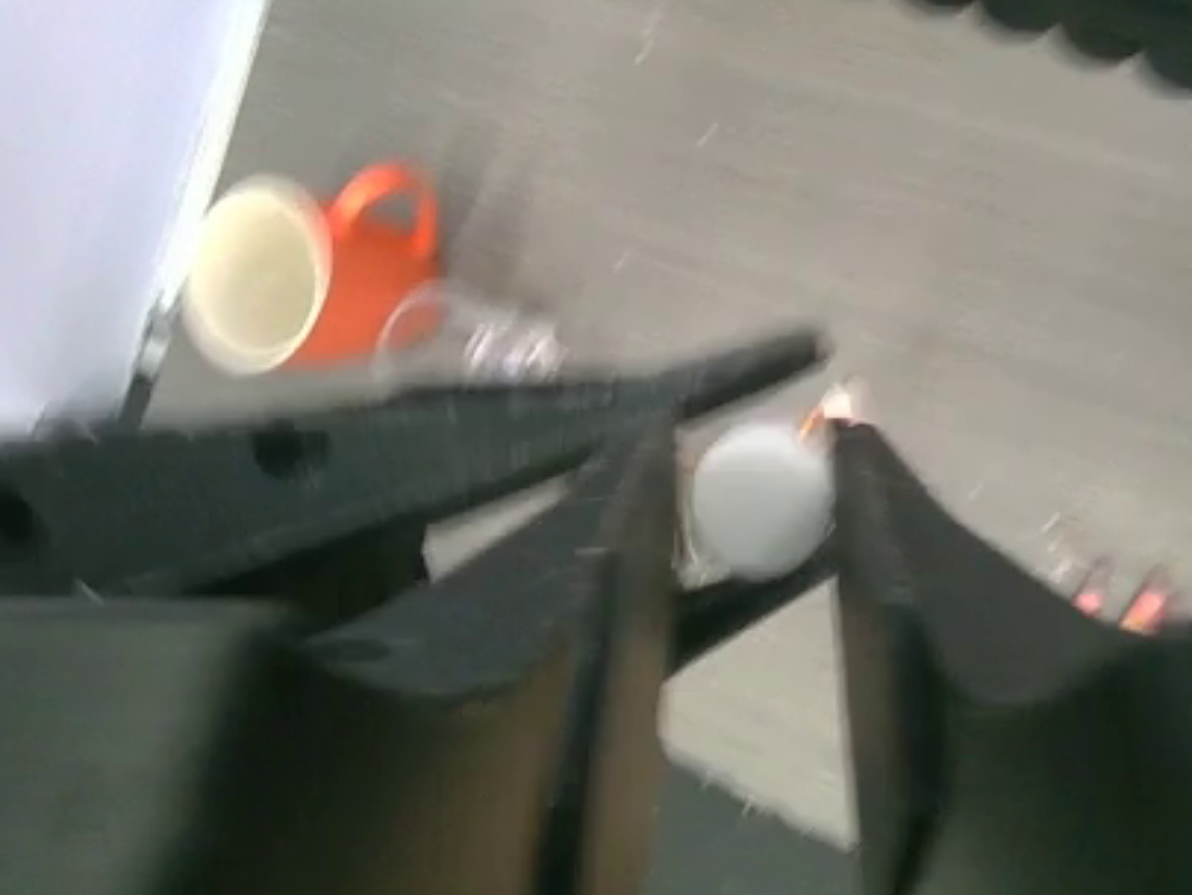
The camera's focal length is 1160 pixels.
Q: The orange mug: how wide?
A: About 7.8 cm.
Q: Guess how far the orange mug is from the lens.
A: About 55.0 cm.
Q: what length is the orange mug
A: About 11.6 cm.
